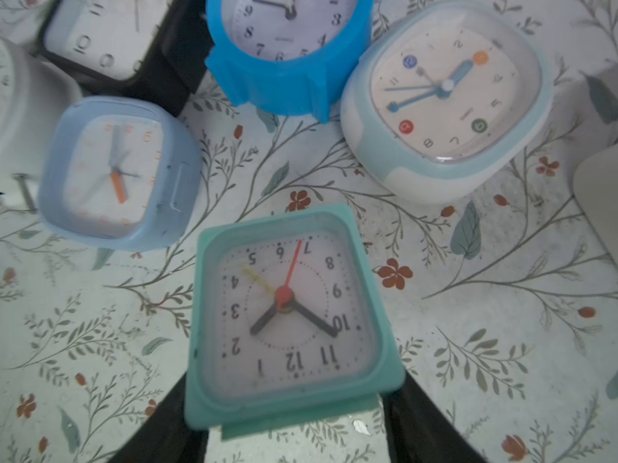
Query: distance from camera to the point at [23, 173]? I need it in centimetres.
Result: 17.0 cm.
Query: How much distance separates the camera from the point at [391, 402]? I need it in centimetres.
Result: 8.4 cm.
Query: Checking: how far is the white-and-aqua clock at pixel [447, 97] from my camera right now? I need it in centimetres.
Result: 14.6 cm.
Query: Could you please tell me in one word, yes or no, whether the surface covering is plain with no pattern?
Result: No
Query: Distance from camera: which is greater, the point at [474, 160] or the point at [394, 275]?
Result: The point at [394, 275].
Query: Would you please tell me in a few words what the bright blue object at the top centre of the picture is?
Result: A blue alarm clock
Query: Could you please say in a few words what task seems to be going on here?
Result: Picking up or placing a clock
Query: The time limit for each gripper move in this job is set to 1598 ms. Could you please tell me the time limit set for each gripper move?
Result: 1598 ms
